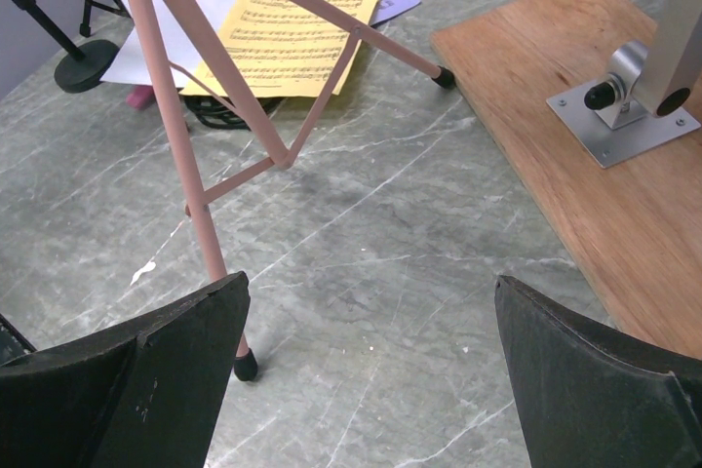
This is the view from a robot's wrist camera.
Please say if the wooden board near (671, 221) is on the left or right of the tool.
right
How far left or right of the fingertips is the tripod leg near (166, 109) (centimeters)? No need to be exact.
For the tripod leg near (166, 109): 14cm to the left.
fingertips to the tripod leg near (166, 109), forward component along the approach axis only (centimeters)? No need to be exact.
About 15cm, forward only.
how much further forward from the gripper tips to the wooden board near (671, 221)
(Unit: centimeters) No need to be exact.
15cm along the approach axis.
